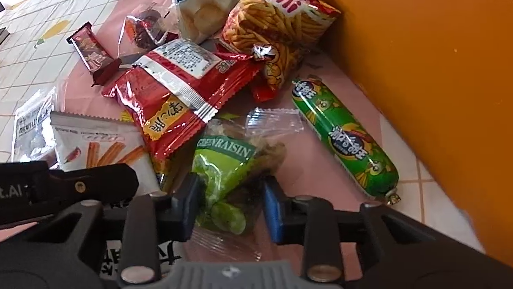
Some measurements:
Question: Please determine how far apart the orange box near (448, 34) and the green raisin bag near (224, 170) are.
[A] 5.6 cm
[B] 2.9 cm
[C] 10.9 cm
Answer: C

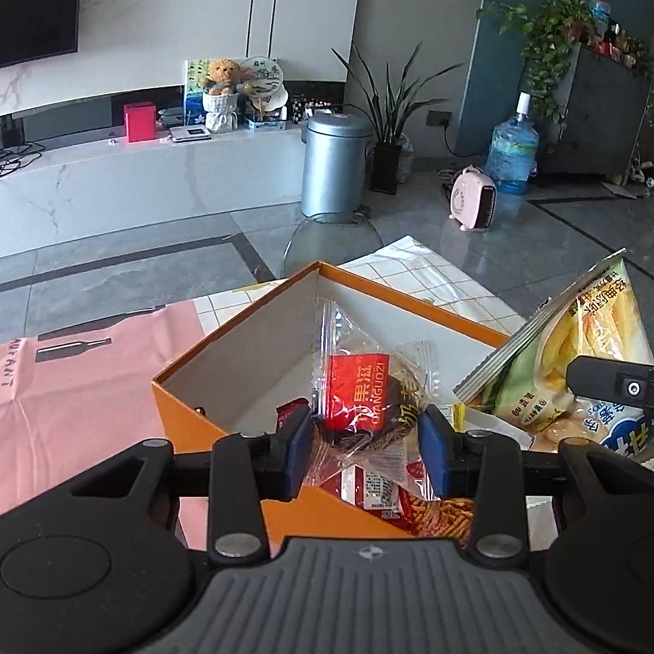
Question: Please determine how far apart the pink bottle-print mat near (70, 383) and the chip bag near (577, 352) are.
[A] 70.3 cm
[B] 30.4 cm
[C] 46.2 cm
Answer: C

